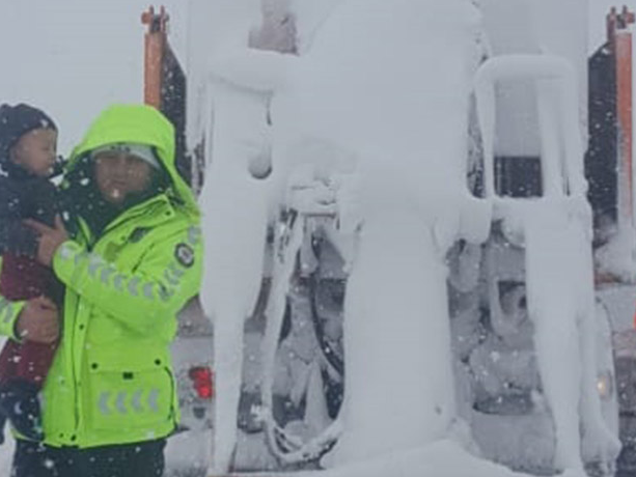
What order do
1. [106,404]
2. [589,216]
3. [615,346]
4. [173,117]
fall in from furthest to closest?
[615,346], [173,117], [589,216], [106,404]

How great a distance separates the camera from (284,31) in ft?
19.7

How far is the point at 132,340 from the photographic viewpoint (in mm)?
3203

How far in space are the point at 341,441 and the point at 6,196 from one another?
2179mm

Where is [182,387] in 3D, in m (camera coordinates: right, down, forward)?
(-0.59, 0.65, 5.64)

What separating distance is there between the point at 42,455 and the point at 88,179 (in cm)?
71

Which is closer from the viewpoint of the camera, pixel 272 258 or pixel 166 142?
pixel 166 142

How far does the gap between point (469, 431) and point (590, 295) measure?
733 mm

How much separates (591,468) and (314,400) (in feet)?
3.88

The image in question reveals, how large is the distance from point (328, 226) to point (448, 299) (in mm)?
667

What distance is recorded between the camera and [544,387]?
501 cm

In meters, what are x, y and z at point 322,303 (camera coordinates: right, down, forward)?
(0.02, 0.28, 5.64)

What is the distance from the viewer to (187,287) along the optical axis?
3.18m

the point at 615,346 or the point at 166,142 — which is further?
the point at 615,346

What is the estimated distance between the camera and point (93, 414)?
3.16 meters

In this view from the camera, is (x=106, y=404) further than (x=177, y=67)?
No

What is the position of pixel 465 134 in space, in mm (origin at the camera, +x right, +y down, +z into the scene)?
(604, -428, 5242)

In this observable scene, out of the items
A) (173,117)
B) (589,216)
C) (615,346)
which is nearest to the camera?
(589,216)

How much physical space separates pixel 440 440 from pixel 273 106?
1.57m

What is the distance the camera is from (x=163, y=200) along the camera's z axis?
3.34 metres

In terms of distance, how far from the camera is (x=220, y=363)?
16.3 ft

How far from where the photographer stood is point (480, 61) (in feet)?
18.5

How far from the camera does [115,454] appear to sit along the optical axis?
3.21 meters
